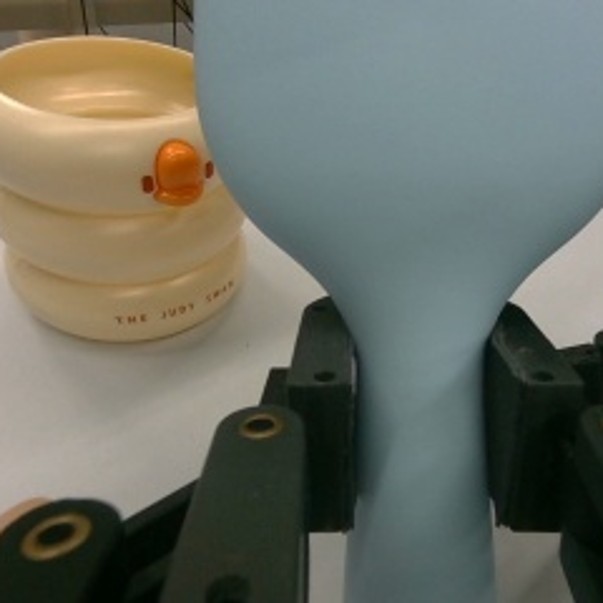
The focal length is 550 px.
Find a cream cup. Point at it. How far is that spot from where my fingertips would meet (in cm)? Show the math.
Where the fingertips would meet: pixel (410, 337), depth ≈ 11.4 cm
Cream cup: pixel (101, 189), depth ≈ 18.1 cm
Forward = object depth − fingertip depth = 18.1 − 11.4 = 6.7 cm
Right of the fingertips ≈ -9.7 cm
Down from the fingertips ≈ -4.5 cm
Straight-line distance = √(forward² + right² + down²) = √(6.7² + (-9.7)² + (-4.5)²) = 12.6 cm
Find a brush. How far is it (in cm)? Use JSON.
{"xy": [423, 189], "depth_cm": 7.9}
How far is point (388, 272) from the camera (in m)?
0.084
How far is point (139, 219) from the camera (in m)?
0.198
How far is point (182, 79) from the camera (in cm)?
24.0
